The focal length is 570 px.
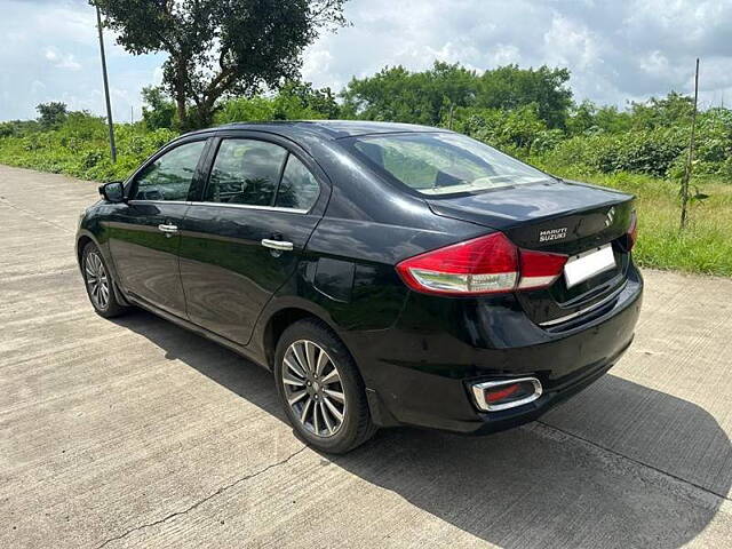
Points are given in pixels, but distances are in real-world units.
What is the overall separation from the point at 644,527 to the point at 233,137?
113 inches

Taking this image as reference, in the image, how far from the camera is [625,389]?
349cm

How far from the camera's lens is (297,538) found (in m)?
2.32

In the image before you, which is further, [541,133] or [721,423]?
[541,133]

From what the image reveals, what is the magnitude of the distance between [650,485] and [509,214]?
1410 millimetres

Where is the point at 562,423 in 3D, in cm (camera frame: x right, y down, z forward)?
(107, 81, 313)

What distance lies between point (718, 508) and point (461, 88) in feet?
245

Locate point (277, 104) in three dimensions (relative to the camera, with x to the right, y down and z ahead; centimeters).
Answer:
(-479, -918, 3103)

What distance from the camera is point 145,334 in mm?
4605

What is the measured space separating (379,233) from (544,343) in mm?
815

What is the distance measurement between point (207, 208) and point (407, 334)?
66.7 inches

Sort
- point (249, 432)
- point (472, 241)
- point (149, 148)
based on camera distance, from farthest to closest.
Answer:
1. point (149, 148)
2. point (249, 432)
3. point (472, 241)

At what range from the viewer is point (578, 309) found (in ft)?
8.20

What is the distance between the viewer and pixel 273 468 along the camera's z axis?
9.17ft

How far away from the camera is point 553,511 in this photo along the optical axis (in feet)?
7.97

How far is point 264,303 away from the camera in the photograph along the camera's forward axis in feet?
9.75

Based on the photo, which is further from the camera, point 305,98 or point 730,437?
point 305,98

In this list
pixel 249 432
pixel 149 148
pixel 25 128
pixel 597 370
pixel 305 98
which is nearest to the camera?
pixel 597 370

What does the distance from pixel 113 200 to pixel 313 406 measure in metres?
2.50

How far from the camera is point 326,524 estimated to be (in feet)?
7.86

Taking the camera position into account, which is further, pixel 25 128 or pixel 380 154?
pixel 25 128

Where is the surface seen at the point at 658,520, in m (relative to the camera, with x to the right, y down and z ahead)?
(1.20, 1.02, 2.37)

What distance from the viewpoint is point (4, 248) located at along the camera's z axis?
8.27 m
